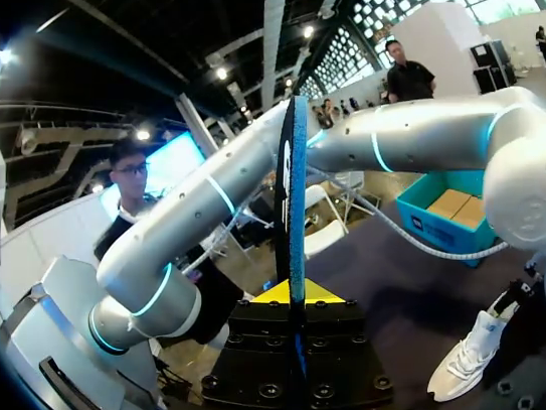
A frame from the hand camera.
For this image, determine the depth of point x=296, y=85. Maybe 666.2 cm.
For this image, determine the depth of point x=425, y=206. Maybe 69.8 cm.
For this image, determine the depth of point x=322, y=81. Maybe 636.5 cm.
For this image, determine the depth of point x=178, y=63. Maybe 426.1 cm.
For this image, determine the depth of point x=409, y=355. Maybe 32.3 cm.
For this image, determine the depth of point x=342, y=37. Maybe 526.6 cm.
